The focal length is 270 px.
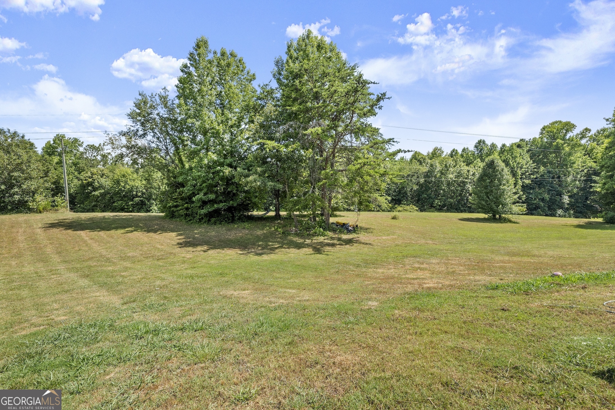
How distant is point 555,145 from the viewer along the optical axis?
51500 mm

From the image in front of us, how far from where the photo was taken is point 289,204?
17.8 metres

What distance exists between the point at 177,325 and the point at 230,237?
13.1 meters

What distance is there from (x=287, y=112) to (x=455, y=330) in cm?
1845

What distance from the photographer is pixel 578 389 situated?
8.54 ft

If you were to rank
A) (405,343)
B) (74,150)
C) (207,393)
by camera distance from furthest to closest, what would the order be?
(74,150) → (405,343) → (207,393)

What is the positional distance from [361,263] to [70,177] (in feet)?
177

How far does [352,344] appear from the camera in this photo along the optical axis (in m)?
3.97

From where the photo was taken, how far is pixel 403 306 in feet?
18.0

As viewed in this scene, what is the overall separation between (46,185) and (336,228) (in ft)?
101

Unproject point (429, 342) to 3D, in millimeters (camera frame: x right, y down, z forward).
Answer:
(1724, 1940, 3836)

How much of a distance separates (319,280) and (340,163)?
1213 centimetres

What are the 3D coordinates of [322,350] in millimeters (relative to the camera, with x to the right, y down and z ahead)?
(206, 2050, 3850)

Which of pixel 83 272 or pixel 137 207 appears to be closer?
pixel 83 272

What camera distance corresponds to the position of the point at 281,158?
19328mm

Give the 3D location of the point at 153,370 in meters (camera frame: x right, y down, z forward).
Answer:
(-1.94, 2.10, 3.45)

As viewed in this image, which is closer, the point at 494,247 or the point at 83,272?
the point at 83,272

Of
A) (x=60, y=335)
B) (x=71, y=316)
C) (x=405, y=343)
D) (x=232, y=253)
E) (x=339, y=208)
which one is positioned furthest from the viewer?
(x=339, y=208)

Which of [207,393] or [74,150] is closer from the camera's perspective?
[207,393]

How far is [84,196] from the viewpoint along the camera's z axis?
4269 cm

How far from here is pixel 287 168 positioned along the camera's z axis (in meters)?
19.1

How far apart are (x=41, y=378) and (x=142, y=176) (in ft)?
132

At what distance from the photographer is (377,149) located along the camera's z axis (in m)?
18.4
